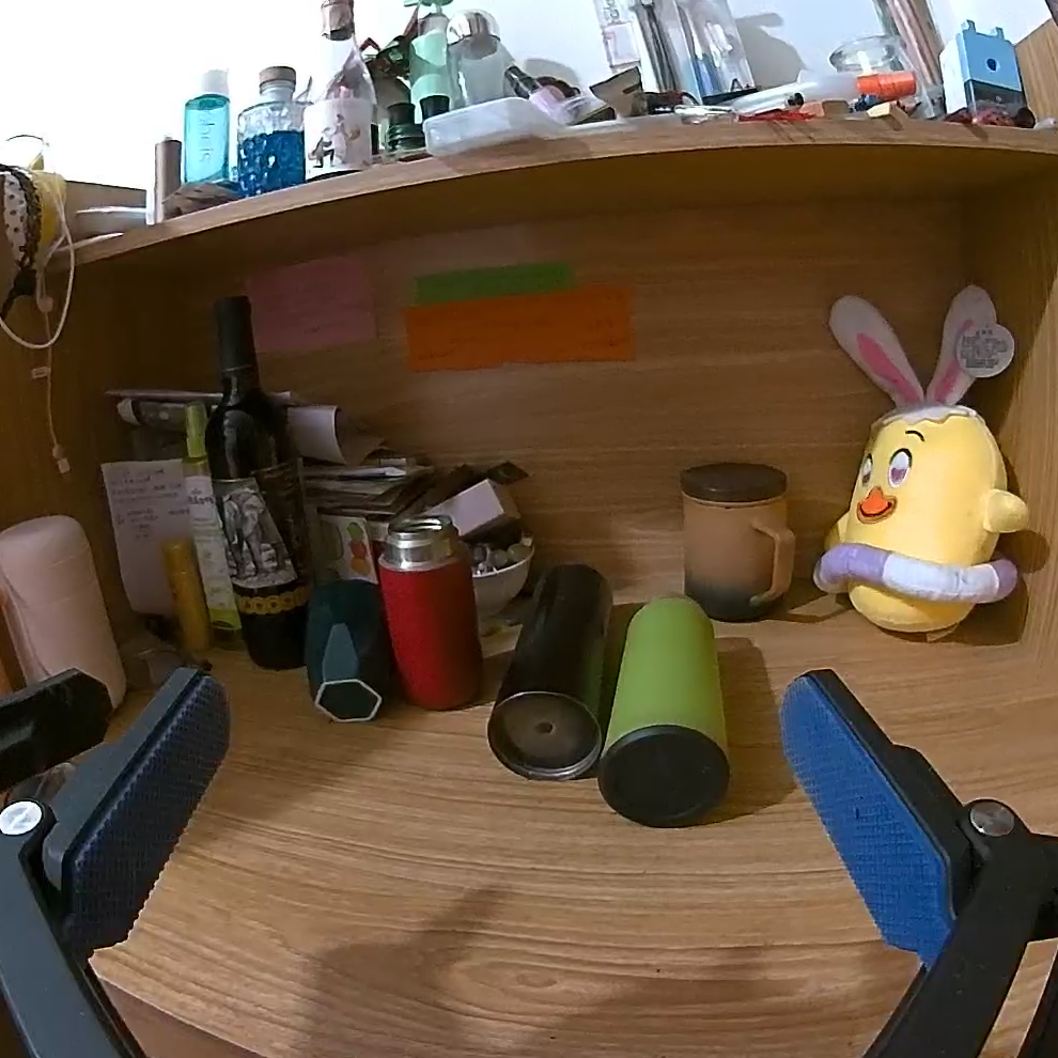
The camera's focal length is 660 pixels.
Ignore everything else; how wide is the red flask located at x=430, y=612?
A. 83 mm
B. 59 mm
B.
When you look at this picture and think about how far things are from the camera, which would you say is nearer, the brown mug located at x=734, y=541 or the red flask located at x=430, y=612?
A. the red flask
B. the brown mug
A.
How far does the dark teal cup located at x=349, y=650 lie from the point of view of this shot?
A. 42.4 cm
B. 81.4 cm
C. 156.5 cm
A.
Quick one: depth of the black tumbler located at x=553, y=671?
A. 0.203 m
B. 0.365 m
B.
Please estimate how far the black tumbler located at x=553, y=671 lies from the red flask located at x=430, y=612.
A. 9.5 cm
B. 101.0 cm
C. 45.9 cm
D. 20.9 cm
A.
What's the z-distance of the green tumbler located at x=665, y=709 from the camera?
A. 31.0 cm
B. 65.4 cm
A.
